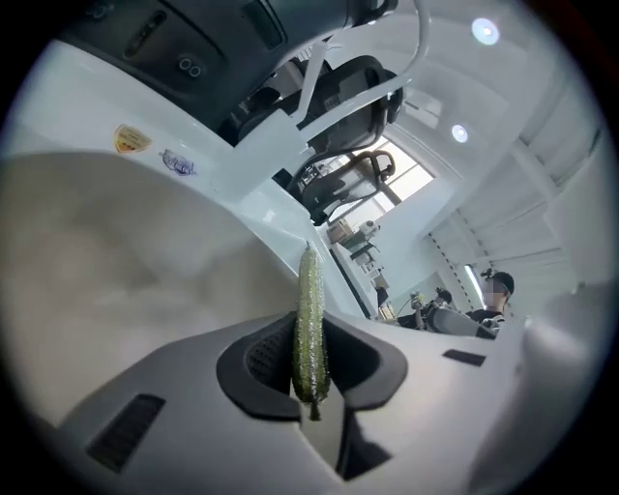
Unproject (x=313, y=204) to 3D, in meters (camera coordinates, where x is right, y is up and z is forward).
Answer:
(0.044, 0.295, 1.065)

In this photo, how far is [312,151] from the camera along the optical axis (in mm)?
578

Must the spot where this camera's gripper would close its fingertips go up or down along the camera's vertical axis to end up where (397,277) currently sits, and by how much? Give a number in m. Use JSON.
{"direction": "down", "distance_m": 0.942}

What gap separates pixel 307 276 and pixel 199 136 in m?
0.212

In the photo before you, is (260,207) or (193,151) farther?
(260,207)

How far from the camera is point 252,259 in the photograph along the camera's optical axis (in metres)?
0.168

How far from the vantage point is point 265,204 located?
230 mm

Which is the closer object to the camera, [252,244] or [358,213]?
[252,244]

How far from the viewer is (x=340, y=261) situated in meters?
0.701

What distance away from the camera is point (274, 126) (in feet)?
0.403

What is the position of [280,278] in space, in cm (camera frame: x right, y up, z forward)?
(-3.5, -4.5, 18.0)

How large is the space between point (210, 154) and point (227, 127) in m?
0.441

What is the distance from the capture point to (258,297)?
16.8cm

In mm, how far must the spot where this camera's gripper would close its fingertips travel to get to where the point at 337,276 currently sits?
223

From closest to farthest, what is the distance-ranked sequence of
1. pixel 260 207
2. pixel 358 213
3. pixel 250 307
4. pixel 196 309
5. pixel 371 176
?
pixel 196 309 → pixel 250 307 → pixel 260 207 → pixel 371 176 → pixel 358 213

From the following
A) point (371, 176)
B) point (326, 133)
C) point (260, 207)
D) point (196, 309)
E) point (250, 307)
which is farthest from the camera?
point (371, 176)

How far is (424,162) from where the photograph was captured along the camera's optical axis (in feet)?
12.536

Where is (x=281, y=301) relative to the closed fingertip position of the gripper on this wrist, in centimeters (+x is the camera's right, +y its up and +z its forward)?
(-4.1, -1.9, 6.5)

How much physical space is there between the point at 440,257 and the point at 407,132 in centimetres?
428.9

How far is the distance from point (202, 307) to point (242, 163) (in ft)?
0.542

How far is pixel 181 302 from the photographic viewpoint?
11.6 cm

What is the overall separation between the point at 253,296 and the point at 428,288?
16.007 feet

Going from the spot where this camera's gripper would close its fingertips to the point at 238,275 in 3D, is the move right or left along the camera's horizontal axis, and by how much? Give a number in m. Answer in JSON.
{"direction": "left", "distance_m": 0.090}

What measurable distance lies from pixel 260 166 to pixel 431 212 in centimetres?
515.2

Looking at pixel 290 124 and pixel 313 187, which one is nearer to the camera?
pixel 290 124

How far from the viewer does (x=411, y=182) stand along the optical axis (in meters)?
4.206

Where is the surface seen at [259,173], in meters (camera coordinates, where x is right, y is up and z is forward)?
(-0.056, 0.082, 0.155)
